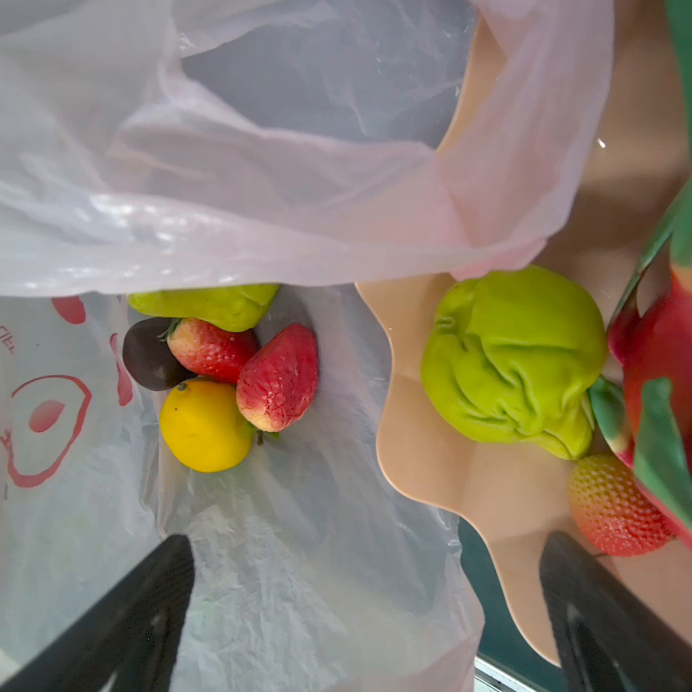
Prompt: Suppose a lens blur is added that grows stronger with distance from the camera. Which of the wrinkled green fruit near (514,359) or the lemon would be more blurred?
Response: the lemon

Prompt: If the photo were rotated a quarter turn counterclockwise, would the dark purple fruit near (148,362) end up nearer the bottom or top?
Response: bottom

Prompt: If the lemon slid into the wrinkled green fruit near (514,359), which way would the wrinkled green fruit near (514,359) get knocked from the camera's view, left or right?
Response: right

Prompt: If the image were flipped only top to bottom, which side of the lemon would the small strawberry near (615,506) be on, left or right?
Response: right

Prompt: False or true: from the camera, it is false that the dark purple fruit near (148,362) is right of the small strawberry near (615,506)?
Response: true

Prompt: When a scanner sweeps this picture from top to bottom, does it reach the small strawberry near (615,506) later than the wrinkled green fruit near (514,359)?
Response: yes

